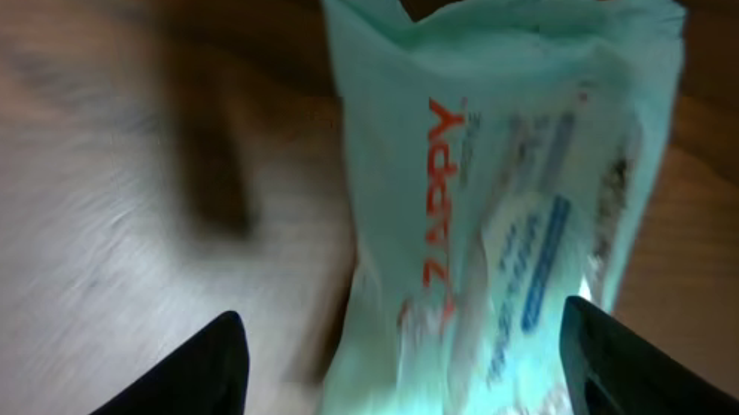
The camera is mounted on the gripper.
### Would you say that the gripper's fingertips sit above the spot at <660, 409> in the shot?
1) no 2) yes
2) yes

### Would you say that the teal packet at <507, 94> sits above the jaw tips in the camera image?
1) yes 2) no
1) yes

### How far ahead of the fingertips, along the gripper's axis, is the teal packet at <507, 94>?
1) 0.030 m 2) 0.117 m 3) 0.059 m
1) 0.030 m

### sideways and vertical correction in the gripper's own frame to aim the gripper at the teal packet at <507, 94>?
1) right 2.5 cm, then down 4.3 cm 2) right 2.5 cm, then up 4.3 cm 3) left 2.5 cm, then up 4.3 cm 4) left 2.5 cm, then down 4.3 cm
2) right 2.5 cm, then up 4.3 cm

